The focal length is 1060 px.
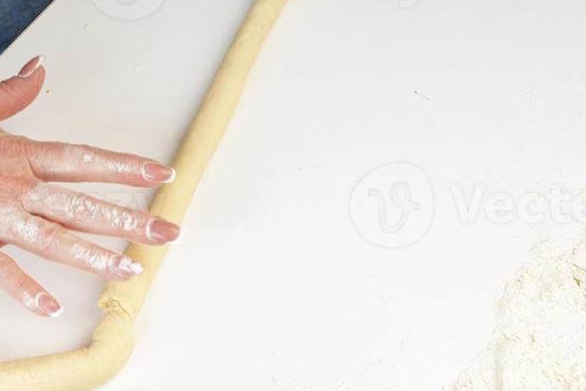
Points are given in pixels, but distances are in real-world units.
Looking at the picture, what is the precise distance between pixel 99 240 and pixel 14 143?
11cm

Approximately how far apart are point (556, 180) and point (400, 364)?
23 cm

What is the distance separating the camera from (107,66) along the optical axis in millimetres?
1025

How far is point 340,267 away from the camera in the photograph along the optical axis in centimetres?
92

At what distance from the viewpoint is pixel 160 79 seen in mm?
1019

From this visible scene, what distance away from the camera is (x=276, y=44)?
105 centimetres

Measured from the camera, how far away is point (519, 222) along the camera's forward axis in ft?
3.11

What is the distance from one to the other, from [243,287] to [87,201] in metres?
0.15

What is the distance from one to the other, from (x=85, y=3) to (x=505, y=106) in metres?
0.42

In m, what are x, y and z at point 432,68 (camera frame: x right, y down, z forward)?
(0.13, -0.12, 1.03)

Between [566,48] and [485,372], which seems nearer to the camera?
[485,372]

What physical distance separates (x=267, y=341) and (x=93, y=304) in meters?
0.15

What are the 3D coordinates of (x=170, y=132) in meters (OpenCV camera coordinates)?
(-0.12, -0.06, 0.99)

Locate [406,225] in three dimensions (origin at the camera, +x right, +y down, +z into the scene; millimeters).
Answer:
(99, 27, 944)

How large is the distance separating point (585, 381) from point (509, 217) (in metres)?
0.16

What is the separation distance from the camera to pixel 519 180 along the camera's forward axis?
0.97 meters

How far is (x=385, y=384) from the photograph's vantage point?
0.86 metres

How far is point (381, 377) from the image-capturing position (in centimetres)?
87

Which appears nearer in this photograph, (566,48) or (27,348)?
(27,348)

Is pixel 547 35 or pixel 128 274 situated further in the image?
pixel 547 35

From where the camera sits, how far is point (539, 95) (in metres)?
1.02
